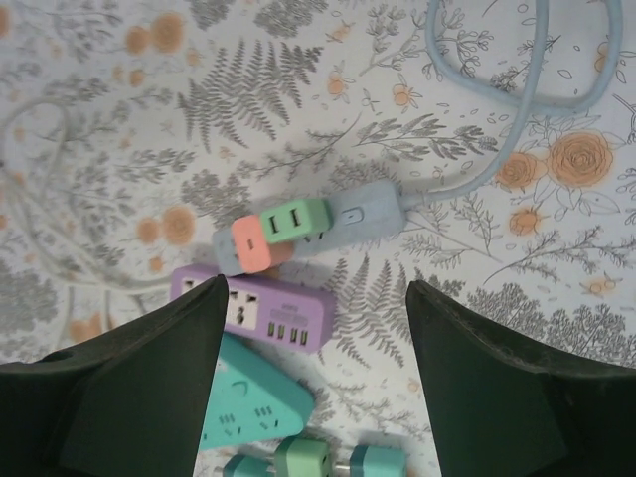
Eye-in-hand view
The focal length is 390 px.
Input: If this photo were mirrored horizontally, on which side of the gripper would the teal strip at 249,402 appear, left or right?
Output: right
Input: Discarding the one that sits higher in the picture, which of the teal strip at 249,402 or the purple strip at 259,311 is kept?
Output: the teal strip
